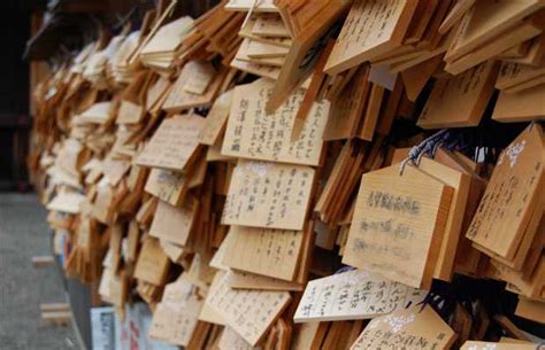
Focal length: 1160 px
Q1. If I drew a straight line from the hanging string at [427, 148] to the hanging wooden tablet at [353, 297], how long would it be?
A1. approx. 0.191 m

